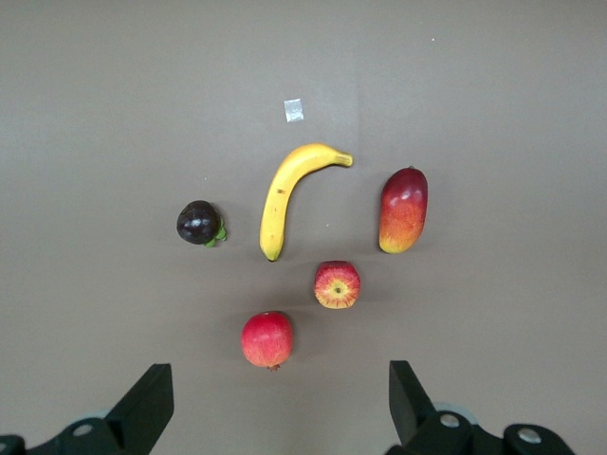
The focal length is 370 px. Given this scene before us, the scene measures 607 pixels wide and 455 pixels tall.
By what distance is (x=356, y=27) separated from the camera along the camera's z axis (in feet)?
1.647

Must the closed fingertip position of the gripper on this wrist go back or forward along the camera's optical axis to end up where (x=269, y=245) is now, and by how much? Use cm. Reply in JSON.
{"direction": "forward", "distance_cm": 36.2}

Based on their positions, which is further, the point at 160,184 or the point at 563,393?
the point at 563,393

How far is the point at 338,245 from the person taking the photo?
1.829ft

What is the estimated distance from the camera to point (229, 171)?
54.3cm

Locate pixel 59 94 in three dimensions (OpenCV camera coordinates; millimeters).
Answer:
(-359, -200, 529)

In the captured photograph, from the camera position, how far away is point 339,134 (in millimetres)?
528

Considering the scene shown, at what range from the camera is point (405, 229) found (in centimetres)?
49.8

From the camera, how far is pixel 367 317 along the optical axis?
576 mm

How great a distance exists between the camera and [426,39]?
1.646 ft

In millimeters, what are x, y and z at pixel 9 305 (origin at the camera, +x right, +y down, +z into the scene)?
(-480, 120, 590)

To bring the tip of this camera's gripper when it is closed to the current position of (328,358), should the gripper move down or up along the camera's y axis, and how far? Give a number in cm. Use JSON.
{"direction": "down", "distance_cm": 14.3}

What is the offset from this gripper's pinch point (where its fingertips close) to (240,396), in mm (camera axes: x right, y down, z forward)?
(-99, 212, 444)

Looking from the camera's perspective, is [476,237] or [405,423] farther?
[476,237]

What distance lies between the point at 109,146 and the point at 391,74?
42.2 centimetres

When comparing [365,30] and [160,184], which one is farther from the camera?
[160,184]

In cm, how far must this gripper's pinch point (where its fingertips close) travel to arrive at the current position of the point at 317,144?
38.9

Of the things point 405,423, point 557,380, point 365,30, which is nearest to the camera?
point 405,423

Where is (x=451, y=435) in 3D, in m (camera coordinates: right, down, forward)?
(0.039, 0.055, 0.098)

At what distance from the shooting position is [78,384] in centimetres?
61.3

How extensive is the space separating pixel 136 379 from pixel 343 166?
0.486 m

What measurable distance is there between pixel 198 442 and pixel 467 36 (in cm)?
76.0

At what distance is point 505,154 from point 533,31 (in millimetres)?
166

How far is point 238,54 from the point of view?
1.682ft

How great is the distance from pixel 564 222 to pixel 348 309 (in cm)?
34.6

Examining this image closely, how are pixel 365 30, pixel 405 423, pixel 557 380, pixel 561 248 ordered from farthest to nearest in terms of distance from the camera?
pixel 557 380
pixel 561 248
pixel 365 30
pixel 405 423

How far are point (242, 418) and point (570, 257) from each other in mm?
580
